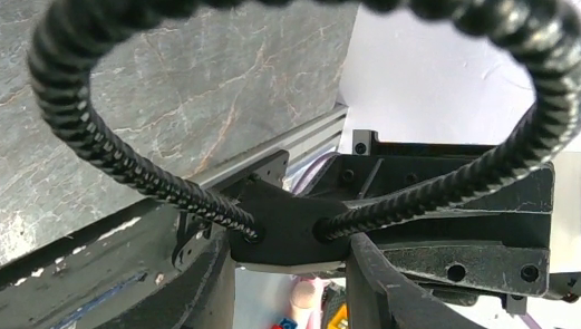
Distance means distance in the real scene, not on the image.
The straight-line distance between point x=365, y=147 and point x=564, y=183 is 94 millimetres.
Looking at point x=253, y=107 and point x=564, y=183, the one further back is point x=253, y=107.
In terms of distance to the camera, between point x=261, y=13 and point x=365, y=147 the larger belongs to point x=261, y=13.
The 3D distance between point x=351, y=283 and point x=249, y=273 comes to 573 millimetres.
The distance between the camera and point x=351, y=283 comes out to 119 millimetres.
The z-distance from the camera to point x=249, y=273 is 674 millimetres.
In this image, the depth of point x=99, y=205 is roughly 353 millimetres.
